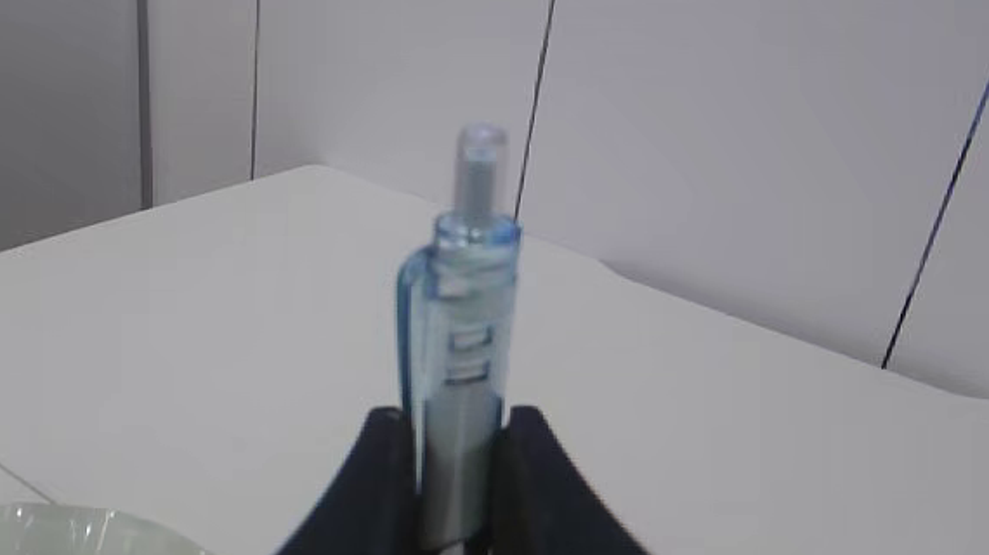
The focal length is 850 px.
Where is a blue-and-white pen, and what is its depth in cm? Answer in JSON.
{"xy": [457, 287], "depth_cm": 10.2}
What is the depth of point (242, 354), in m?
0.680
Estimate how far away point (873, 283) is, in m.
0.809
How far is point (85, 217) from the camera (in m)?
1.309
